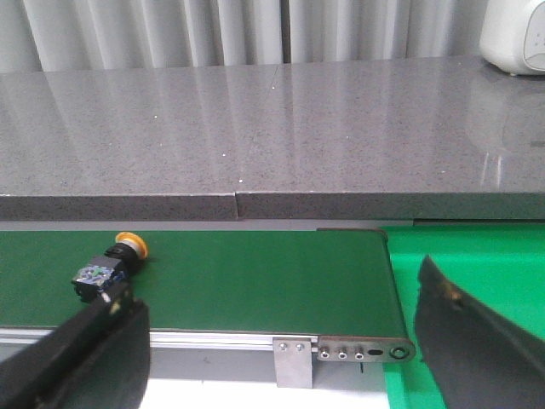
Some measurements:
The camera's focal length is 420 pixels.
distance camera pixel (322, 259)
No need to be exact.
45cm.
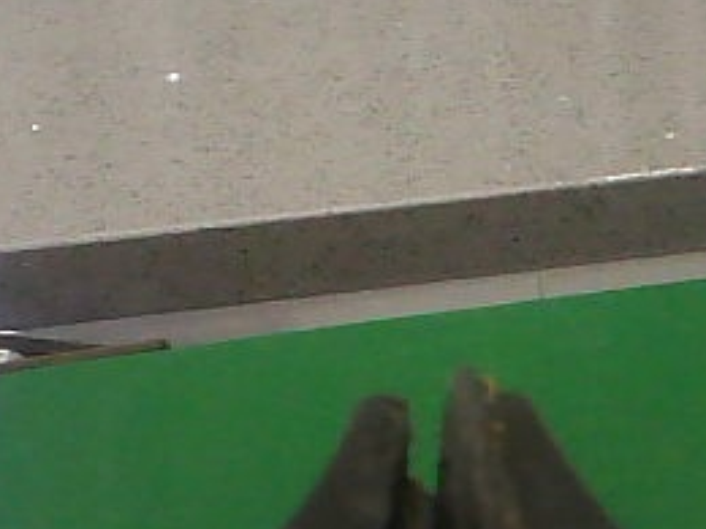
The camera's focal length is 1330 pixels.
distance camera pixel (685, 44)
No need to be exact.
66cm.
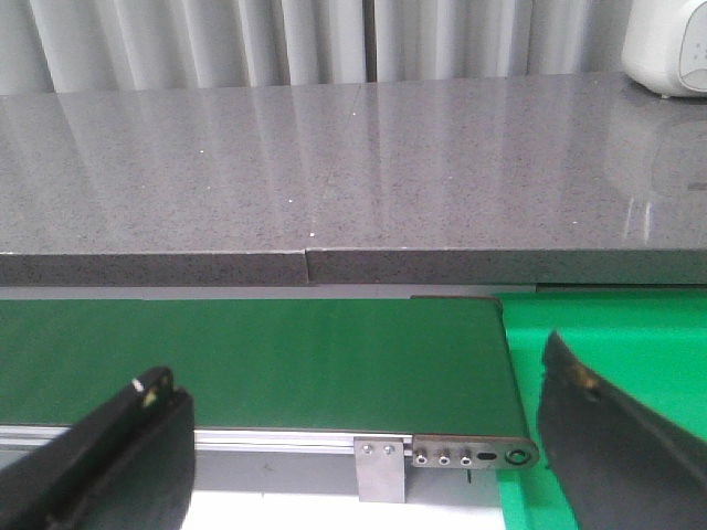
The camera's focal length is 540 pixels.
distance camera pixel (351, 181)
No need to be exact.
67cm.
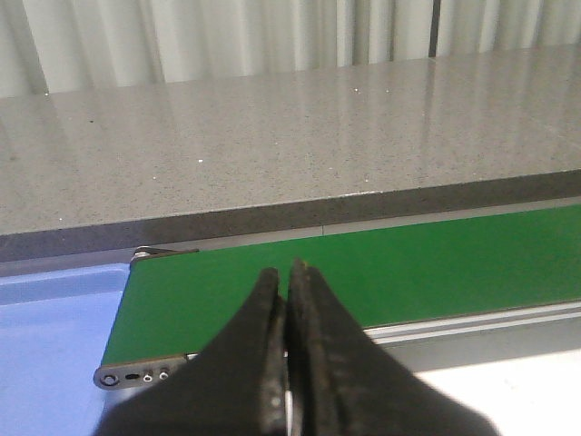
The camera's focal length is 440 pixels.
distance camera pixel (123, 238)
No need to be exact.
56cm.
